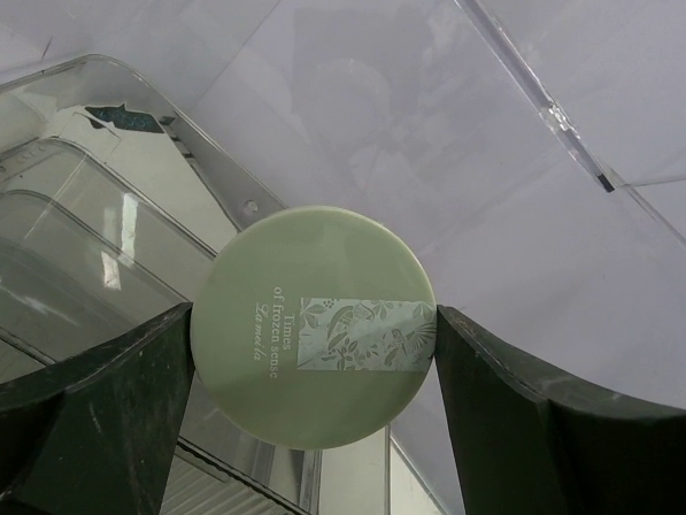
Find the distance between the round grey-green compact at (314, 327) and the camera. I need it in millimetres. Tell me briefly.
Approximately 128 mm.
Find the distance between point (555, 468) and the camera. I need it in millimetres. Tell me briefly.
Approximately 67 mm.
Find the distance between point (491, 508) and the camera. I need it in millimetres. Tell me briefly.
Approximately 94 mm.
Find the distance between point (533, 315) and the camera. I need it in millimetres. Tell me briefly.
Approximately 522 mm.
